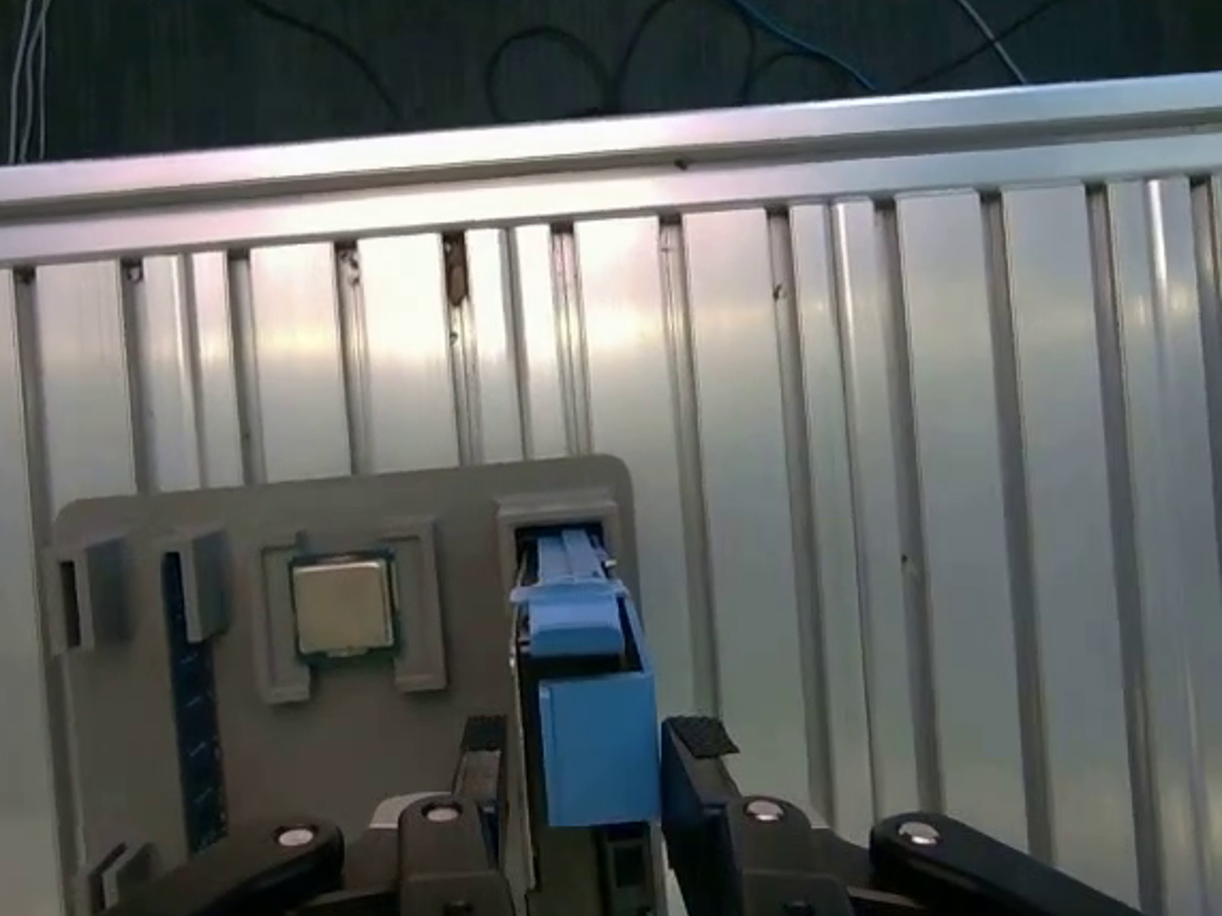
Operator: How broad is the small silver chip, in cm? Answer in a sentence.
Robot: It measures about 3.3 cm.
